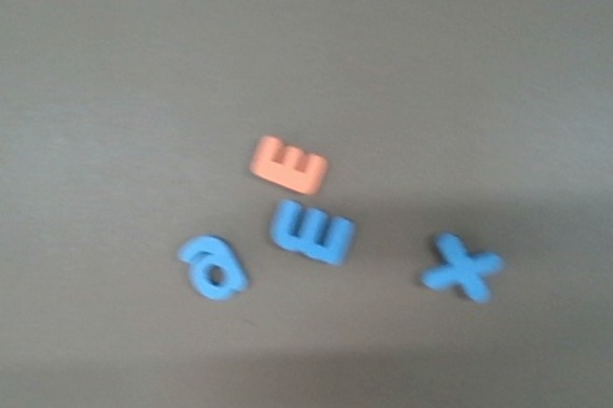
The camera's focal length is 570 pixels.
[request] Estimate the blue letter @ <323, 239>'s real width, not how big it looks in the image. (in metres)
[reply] Measured across, the blue letter @ <323, 239> comes to 0.023 m.
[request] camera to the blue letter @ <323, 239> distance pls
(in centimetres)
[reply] The blue letter @ <323, 239> is at a depth of 29.4 cm.
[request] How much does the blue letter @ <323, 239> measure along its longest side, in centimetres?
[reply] A ruler laid along the blue letter @ <323, 239> would read about 4.1 cm.
